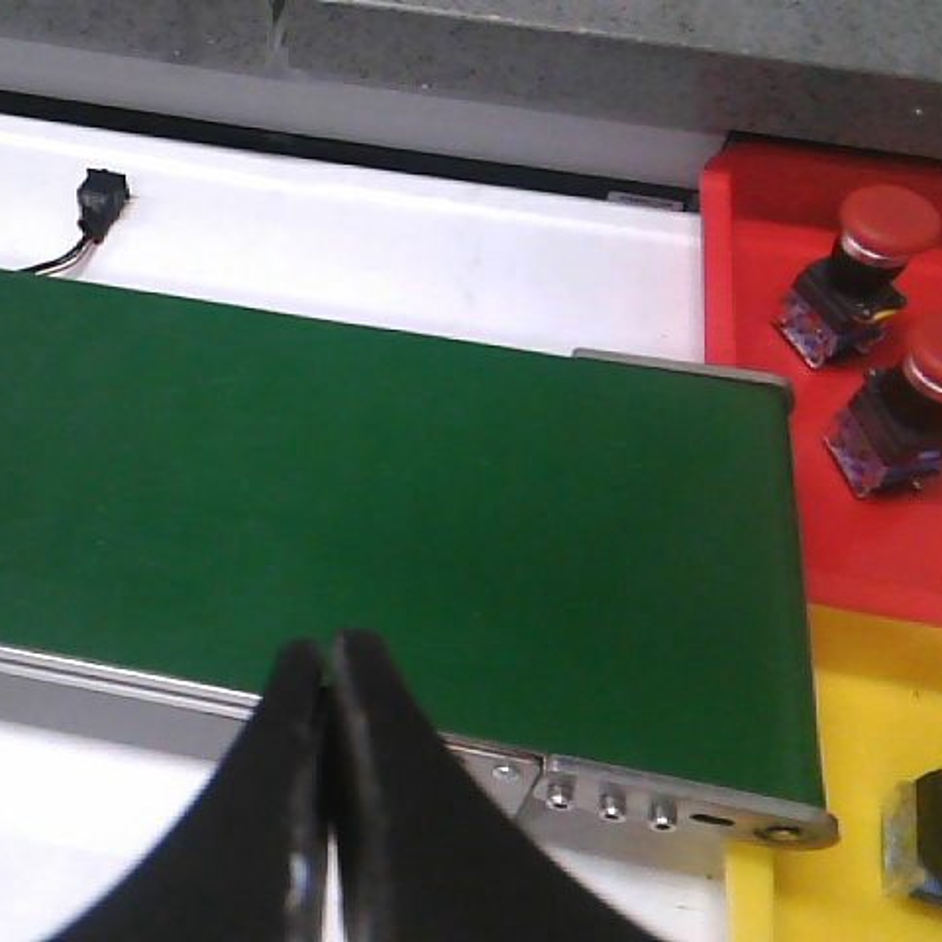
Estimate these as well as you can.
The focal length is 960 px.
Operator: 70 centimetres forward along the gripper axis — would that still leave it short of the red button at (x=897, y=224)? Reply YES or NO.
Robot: NO
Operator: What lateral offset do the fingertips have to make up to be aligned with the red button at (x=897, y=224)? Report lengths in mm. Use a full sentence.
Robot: The sideways correction needed to align the end effector with the red button at (x=897, y=224) is 227 millimetres right.
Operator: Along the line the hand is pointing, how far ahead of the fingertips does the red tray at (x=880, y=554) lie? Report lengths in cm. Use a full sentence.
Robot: Measured along the approach axis, the fingertips are short of the red tray at (x=880, y=554) by 24.2 centimetres.
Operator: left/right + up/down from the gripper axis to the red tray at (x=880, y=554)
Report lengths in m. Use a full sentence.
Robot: To center the red tray at (x=880, y=554) on the tool axis, the gripper moves 0.218 metres right and 0.102 metres down.
